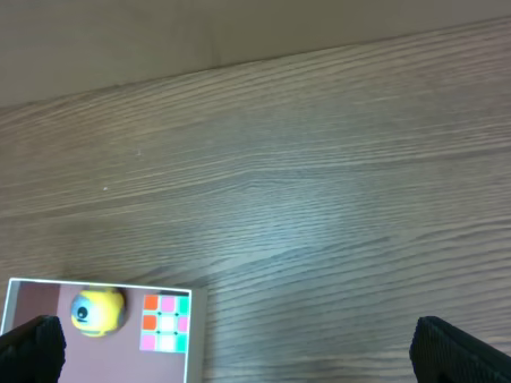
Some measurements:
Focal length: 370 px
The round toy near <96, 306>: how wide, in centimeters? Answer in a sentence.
To fit around the round toy near <96, 306>, the fingers should spread 5.4 centimeters.
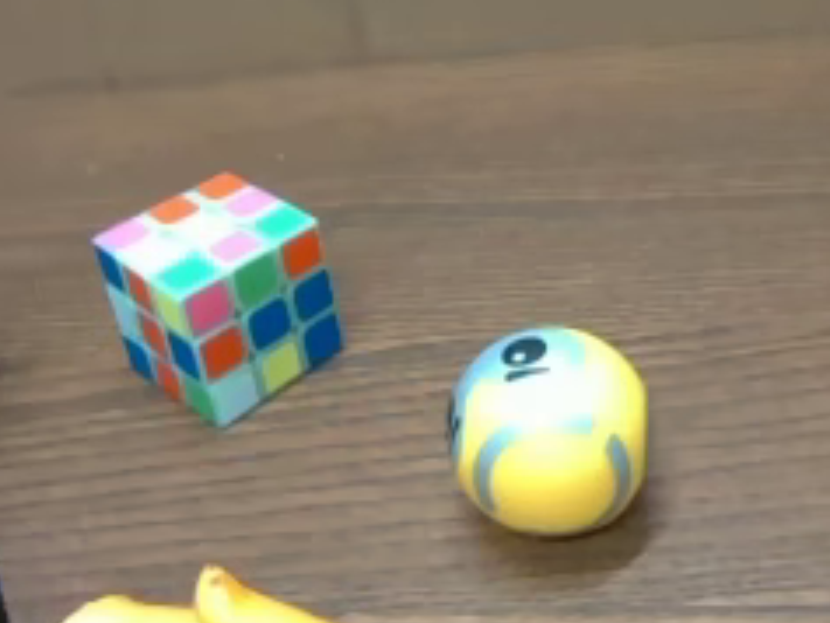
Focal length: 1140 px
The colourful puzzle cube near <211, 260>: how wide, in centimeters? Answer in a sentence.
To fit around the colourful puzzle cube near <211, 260>, the fingers should spread 7.8 centimeters.
